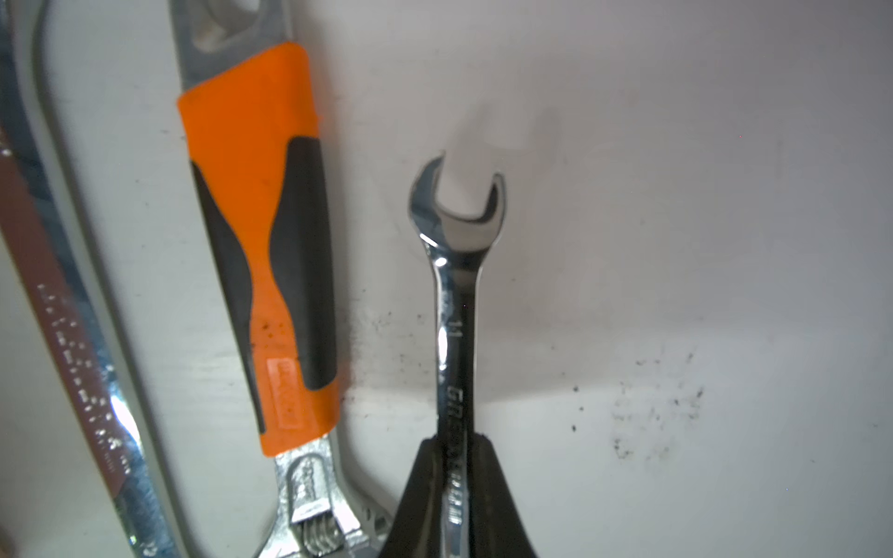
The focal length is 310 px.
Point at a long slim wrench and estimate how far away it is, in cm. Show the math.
Position in the image: (246, 101)
Edge pixels: (222, 287), (331, 267)
Size in the image = sqrt((331 - 222)^2 + (287 - 267)^2) = 111 px
Actual size ≈ 2.7 cm
Depth = focal length * actual size / size in the image = 310 * 2.7 / 111 = 7.5 cm
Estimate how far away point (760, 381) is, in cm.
12.1
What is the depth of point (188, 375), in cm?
10.2
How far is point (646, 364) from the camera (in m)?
0.114
